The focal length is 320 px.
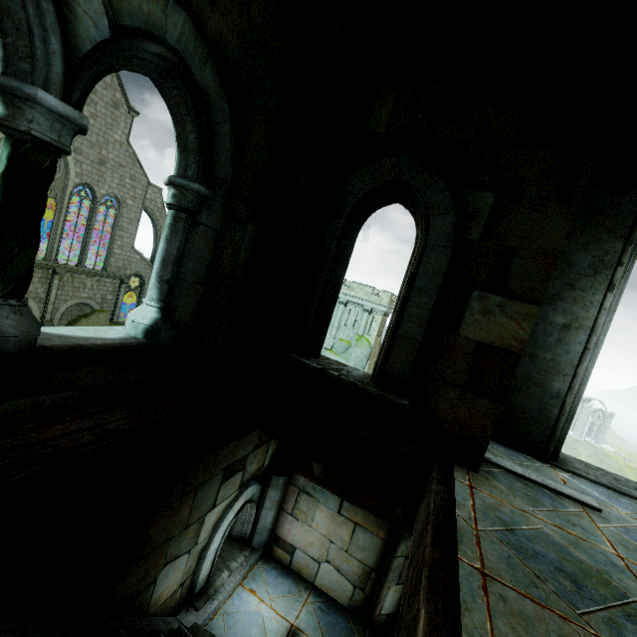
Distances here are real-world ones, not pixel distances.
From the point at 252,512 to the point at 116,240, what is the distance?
105ft

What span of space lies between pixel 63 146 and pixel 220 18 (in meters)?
1.39

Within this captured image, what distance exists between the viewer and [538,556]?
1.84 m

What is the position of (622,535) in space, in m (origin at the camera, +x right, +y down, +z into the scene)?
(2.30, 1.64, 2.40)

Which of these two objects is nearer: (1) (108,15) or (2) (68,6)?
(2) (68,6)

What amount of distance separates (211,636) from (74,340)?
380cm

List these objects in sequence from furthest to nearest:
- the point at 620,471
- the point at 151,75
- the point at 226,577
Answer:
the point at 620,471 → the point at 226,577 → the point at 151,75

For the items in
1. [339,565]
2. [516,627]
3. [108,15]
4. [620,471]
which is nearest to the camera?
[516,627]

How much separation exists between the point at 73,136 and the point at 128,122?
33.7 meters

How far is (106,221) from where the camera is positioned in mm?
31172

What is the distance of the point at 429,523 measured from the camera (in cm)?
194

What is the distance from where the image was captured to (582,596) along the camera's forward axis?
1.62 m

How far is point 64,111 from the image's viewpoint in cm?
146

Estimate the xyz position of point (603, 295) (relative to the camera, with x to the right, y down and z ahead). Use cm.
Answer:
(304, -25, 340)

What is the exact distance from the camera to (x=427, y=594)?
4.64ft

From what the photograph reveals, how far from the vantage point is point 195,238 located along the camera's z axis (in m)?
2.42

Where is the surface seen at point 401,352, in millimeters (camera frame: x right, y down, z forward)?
(763, 315, 2924)

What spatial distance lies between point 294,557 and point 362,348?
3126 cm

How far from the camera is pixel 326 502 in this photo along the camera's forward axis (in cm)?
481

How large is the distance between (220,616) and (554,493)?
417 cm

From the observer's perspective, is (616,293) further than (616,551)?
Yes

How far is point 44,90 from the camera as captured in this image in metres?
1.41

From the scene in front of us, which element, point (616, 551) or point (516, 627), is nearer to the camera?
point (516, 627)
